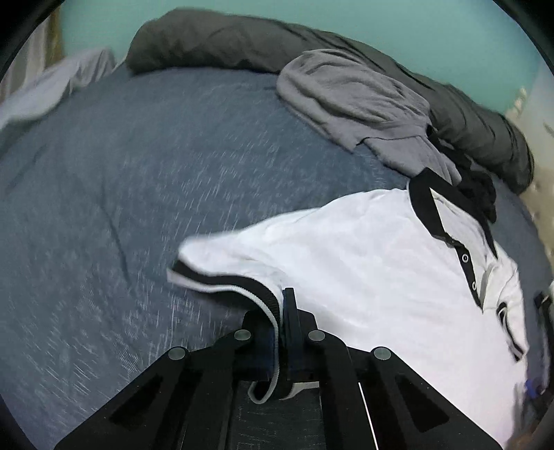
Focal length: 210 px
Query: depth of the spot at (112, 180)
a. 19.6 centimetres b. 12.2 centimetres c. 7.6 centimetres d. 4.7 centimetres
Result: a. 19.6 centimetres
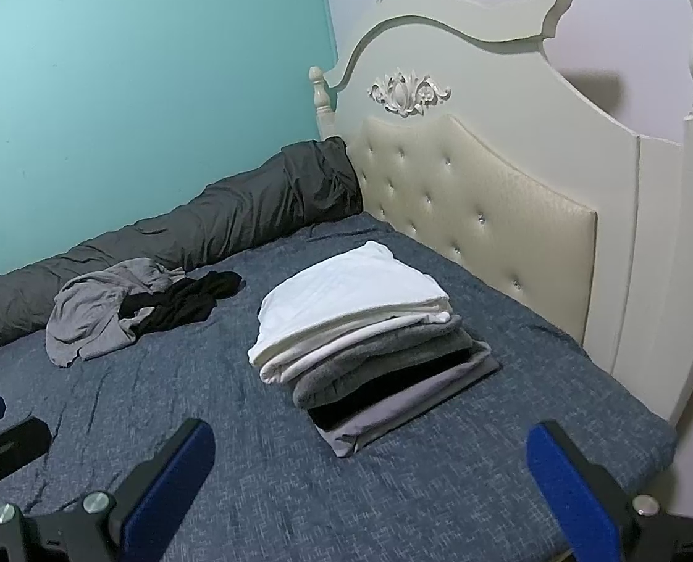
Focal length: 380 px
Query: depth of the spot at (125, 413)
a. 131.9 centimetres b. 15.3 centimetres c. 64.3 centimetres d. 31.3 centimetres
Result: c. 64.3 centimetres
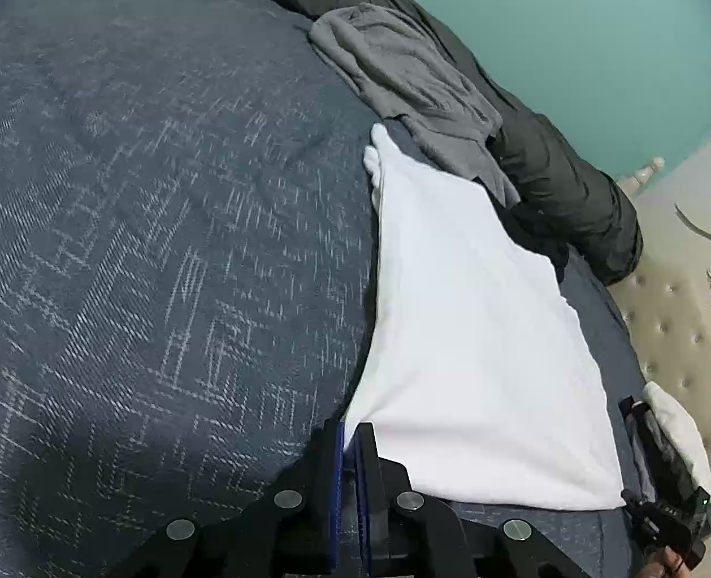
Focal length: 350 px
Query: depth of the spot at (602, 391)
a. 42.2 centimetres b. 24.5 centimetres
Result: a. 42.2 centimetres
